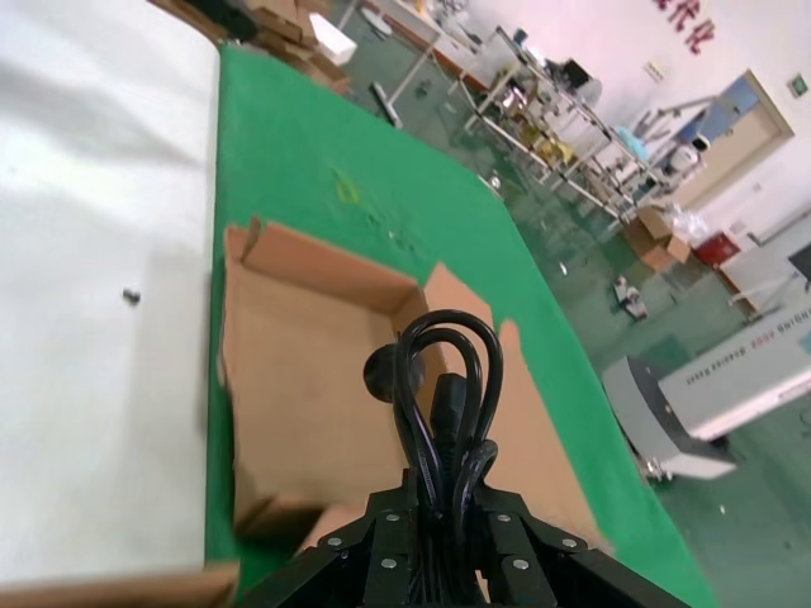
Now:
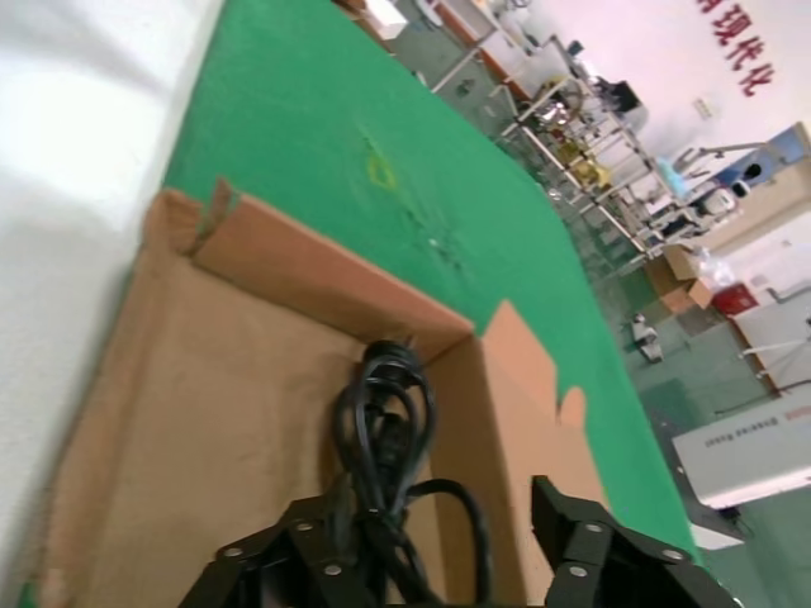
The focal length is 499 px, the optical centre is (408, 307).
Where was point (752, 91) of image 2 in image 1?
[697, 48]
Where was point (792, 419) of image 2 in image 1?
[757, 346]
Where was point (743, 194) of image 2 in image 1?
[703, 148]
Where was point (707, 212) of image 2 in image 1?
[674, 169]
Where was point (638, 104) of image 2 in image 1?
[588, 79]
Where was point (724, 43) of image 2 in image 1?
[663, 7]
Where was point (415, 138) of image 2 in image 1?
[370, 160]
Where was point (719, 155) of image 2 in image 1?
[676, 114]
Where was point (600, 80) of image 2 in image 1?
[547, 63]
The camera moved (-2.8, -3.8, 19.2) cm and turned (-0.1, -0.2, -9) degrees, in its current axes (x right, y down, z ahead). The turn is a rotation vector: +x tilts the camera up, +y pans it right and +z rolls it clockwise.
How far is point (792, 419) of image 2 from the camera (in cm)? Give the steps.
Same point in image 1: (757, 346)
Lens distortion: small
With the camera's turn undone = (757, 346) rotated by (0.1, 0.2, 9) degrees = (749, 400)
Disparity in x = 749 − 792 = -43 px
Pixels from centre = 749 − 408 = 341 px
Depth = (focal length × move right − pixels from centre × move ahead) ÷ disparity = (499 × (-2.8) − 341 × 19.2) ÷ (-43) = (-1397.2 − 6547.2) ÷ (-43) = -7944.4 ÷ (-43) = 184.8 cm
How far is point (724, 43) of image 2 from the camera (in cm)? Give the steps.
Same point in image 1: (663, 7)
Lens distortion: small
With the camera's turn undone = (663, 7) rotated by (0.1, 0.2, 9) degrees = (709, 49)
Disparity in x = 709 − 724 = -15 px
Pixels from centre = 709 − 408 = 301 px
Depth = (focal length × move right − pixels from centre × move ahead) ÷ disparity = (499 × (-2.8) − 301 × 19.2) ÷ (-15) = (-1397.2 − 5779.2) ÷ (-15) = -7176.4 ÷ (-15) = 478.4 cm
